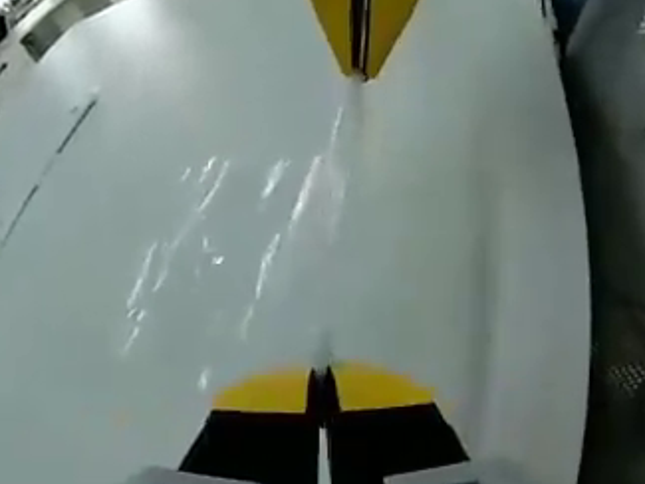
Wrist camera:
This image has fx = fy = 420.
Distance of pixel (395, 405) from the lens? The z-distance from the camera to pixel (395, 405) is 92 mm.
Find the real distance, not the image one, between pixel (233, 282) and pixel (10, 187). Measured in 3D, the distance from pixel (233, 282) to pixel (10, 187) is 473 mm.
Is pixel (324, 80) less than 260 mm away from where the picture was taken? Nope
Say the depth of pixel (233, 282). Seen from the camera, pixel (233, 282) lies at a depth of 259 mm.
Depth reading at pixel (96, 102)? In camera coordinates, pixel (96, 102) has a depth of 522 mm.
